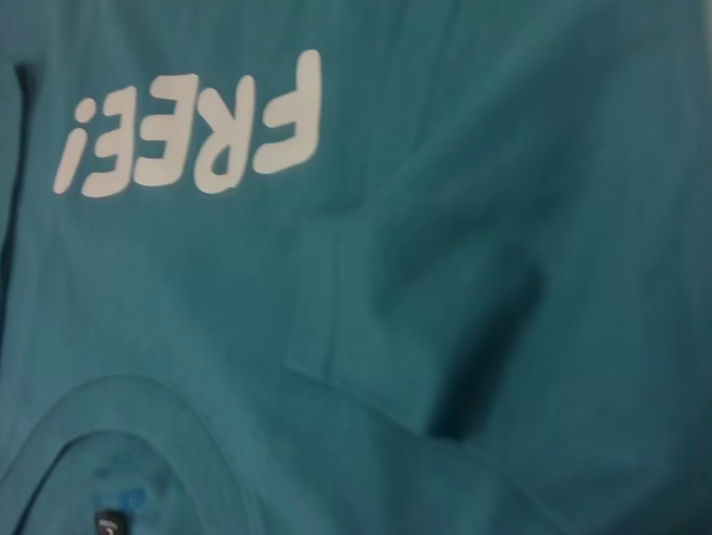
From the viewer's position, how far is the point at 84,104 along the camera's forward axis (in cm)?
40.4

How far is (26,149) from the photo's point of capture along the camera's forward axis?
43.2cm

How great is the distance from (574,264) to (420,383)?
0.06 m

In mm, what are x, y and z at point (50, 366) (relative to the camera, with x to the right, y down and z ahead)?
(-148, 48, 375)

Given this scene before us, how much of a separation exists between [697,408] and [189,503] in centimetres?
19.1

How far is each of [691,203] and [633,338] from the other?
38 mm

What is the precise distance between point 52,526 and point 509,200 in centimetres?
25.8

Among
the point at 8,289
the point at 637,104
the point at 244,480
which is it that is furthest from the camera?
the point at 8,289

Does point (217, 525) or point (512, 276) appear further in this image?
point (217, 525)

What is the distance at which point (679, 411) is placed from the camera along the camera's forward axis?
0.20 meters

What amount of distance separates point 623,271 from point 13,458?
30.8 centimetres

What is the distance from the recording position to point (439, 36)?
26.8 centimetres

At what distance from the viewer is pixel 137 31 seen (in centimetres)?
38.7

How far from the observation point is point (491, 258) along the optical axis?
9.13 inches

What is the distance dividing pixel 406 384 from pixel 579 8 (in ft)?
0.41

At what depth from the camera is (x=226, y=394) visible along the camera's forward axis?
0.29 m

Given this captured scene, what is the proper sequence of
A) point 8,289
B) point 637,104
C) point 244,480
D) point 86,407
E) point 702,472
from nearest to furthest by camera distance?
point 702,472 → point 637,104 → point 244,480 → point 86,407 → point 8,289

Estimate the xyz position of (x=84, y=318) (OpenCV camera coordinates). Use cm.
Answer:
(-12.8, 2.4, 36.6)

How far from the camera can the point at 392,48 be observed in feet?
0.92

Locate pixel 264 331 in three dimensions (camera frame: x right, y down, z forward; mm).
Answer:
(-34, 24, 290)

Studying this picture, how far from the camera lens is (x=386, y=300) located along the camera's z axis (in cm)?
24.5

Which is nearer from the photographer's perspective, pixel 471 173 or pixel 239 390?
pixel 471 173

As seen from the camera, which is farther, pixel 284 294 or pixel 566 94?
pixel 284 294
